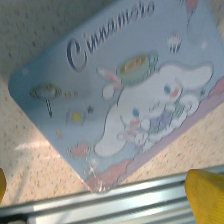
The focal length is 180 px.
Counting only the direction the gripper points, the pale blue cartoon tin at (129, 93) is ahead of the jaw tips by 0.074 m.
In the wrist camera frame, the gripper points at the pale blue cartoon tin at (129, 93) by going up.
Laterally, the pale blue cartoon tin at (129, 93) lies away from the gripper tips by 0.028 m right.
